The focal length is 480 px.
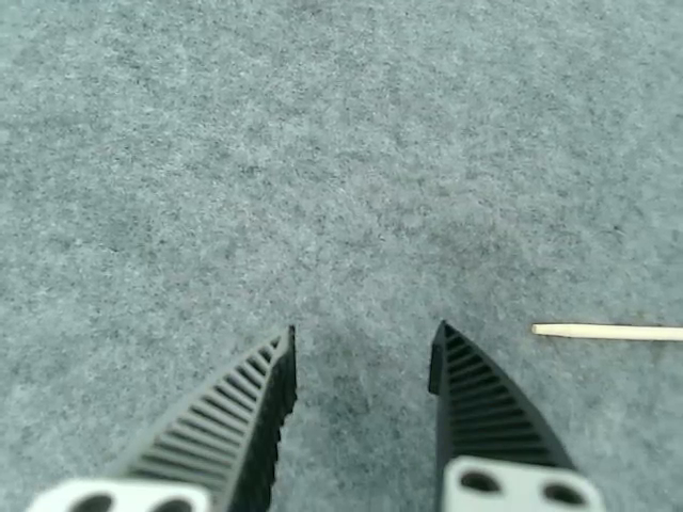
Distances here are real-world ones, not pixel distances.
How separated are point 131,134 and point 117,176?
1.8cm

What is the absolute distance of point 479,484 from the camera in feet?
0.24

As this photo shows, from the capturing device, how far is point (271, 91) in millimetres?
195

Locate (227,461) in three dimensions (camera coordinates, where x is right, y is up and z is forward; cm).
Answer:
(-1.9, -3.4, 8.1)

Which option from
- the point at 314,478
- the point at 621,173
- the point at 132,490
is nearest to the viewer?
the point at 132,490

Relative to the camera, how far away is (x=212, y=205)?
17.7 cm

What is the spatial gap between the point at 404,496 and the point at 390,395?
3.1 cm

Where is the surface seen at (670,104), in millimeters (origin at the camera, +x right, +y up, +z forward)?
(152, 71, 221)

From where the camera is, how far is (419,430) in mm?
160

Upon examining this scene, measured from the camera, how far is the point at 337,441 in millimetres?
156

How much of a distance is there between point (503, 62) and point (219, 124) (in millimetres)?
126

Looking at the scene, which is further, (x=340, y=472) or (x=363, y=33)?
(x=363, y=33)

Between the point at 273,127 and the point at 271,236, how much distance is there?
46mm

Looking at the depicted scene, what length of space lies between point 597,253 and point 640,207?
0.03 metres

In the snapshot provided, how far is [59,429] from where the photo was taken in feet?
0.48

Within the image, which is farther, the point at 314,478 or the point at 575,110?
the point at 575,110

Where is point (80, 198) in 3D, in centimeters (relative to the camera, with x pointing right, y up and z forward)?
(-9.2, 2.1, 17.1)

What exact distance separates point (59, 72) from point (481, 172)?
0.557 ft

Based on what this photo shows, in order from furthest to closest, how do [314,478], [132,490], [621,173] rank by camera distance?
[621,173], [314,478], [132,490]

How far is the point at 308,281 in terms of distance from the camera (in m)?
0.17

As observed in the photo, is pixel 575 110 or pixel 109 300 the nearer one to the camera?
pixel 109 300

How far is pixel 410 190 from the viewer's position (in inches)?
7.40

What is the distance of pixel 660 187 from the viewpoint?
0.20 metres
